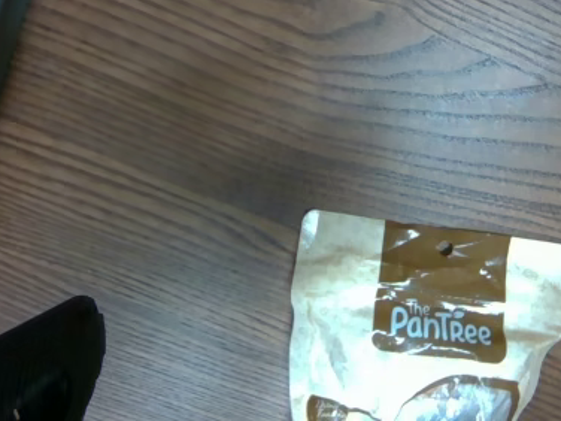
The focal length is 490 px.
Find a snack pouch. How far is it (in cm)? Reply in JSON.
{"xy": [437, 308], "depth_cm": 25.0}
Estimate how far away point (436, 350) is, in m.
0.24
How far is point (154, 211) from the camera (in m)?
0.25
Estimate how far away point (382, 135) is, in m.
0.25
